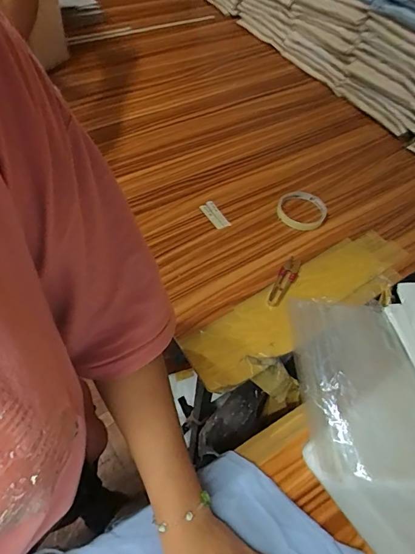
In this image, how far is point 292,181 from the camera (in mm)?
753

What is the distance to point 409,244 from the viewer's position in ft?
2.173

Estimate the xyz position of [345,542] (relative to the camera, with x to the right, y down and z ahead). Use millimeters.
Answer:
(142, 273, 398)

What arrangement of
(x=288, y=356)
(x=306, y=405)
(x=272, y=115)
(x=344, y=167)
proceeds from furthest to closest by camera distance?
1. (x=272, y=115)
2. (x=344, y=167)
3. (x=288, y=356)
4. (x=306, y=405)

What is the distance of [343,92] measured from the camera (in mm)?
937

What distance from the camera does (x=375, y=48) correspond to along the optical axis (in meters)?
0.831

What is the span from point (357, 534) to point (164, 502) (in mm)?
212

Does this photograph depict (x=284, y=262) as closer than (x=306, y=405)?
No

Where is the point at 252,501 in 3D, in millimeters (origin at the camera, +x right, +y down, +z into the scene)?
(48, 238, 410)

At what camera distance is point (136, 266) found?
0.309m

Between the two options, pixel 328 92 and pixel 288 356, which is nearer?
pixel 288 356

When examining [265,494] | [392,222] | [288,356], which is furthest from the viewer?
[392,222]

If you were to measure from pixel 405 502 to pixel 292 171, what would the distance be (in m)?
0.583

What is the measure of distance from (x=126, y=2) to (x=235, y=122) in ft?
1.966

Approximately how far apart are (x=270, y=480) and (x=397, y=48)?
82.9cm

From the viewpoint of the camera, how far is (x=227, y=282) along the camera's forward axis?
1.924 ft

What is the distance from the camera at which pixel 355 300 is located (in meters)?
0.586

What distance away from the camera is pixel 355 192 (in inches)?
29.46

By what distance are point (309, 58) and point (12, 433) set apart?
1062mm

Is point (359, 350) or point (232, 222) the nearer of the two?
point (359, 350)

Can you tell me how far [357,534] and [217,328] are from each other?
28.0 centimetres

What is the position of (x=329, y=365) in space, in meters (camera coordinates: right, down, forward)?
(0.156, 0.113, 0.491)

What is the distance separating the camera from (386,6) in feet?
2.494
